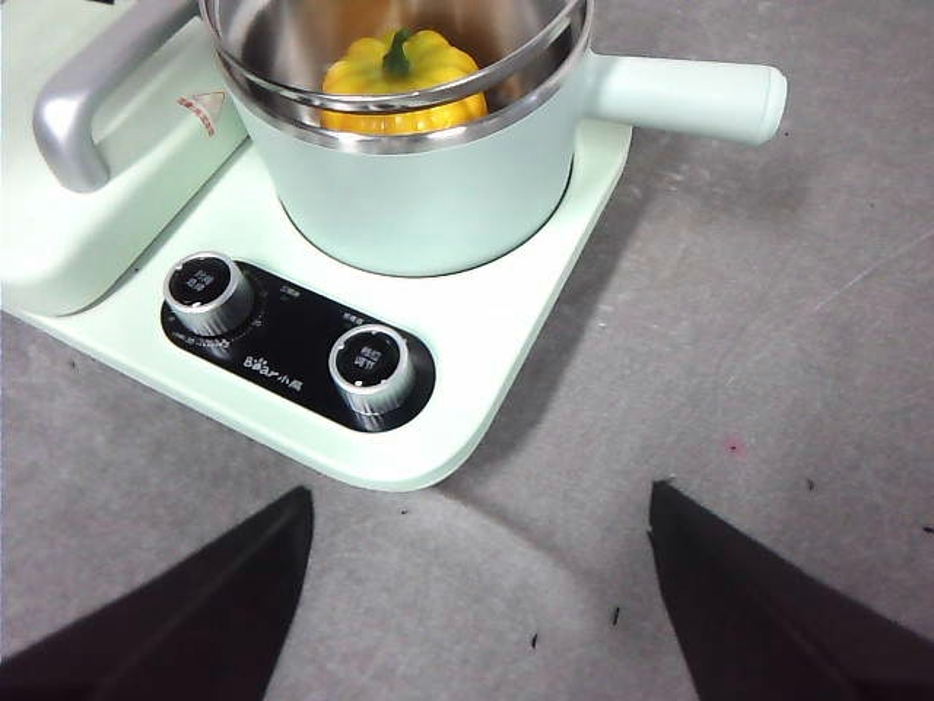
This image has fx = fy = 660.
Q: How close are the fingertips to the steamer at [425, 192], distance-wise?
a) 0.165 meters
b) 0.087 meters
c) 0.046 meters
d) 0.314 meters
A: a
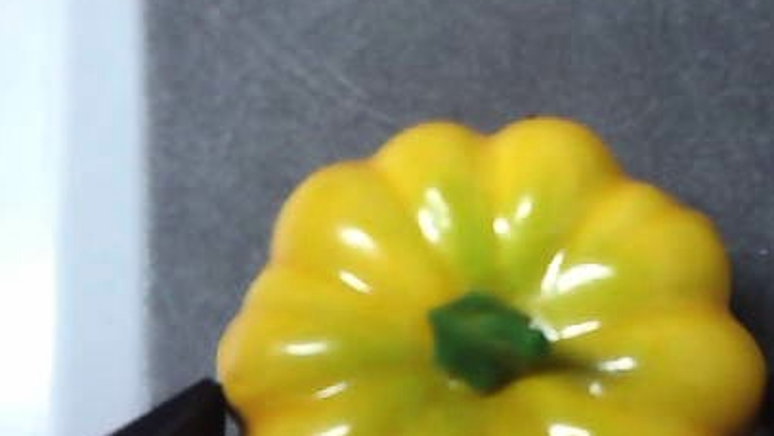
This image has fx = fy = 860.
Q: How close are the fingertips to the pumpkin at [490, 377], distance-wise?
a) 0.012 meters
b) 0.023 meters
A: b
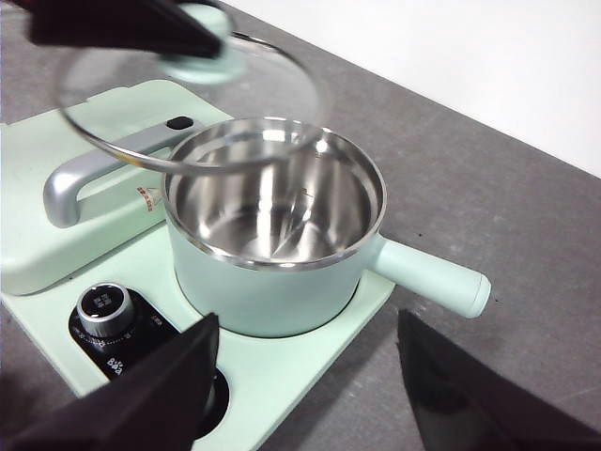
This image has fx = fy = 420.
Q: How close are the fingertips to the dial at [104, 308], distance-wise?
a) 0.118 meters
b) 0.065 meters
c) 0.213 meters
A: c
